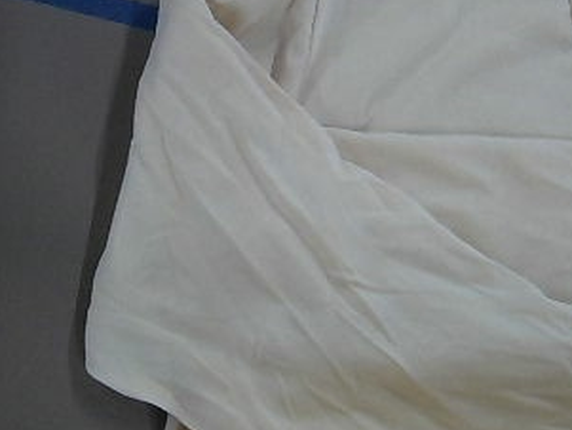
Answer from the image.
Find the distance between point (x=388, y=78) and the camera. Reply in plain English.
The camera is separated from point (x=388, y=78) by 0.357 m.
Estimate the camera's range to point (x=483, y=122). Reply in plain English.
Point (x=483, y=122) has a depth from the camera of 0.365 m.
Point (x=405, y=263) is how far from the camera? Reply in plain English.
The z-distance from the camera to point (x=405, y=263) is 0.348 m.
